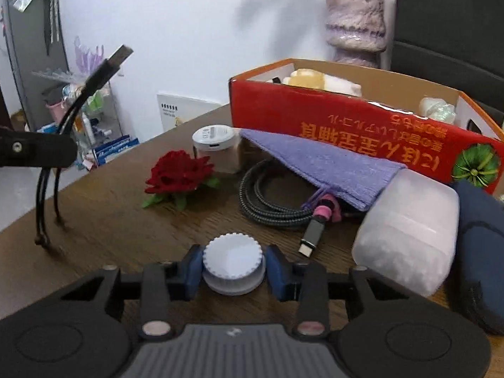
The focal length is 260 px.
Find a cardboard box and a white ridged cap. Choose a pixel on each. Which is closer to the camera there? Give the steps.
Cardboard box: pixel (376, 124), depth ≈ 22.1 cm
White ridged cap: pixel (233, 258), depth ≈ 13.5 cm
Comparison: 13.5 < 22.1
Answer: white ridged cap
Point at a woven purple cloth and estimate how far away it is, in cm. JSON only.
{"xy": [355, 177], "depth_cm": 18.2}
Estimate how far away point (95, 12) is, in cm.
119.2
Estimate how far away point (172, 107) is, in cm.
110.8
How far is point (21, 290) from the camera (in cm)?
14.8
